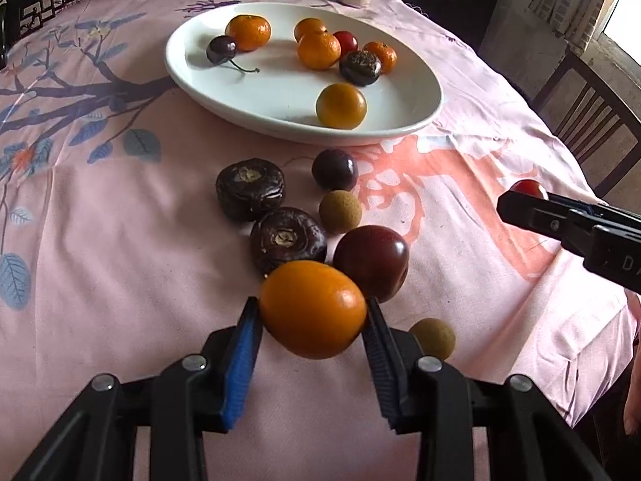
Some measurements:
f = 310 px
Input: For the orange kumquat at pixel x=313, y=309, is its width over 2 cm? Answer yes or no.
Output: Yes.
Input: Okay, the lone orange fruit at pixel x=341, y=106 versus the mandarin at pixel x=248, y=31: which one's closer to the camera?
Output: The lone orange fruit.
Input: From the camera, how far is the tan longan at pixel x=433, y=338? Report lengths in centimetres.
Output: Approx. 13.9 cm.
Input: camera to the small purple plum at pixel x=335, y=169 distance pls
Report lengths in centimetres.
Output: Approx. 18.1 cm.
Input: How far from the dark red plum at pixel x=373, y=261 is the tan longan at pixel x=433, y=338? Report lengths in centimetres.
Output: Approx. 5.0 cm.
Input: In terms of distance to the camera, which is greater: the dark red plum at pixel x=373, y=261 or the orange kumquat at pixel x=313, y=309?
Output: The dark red plum.
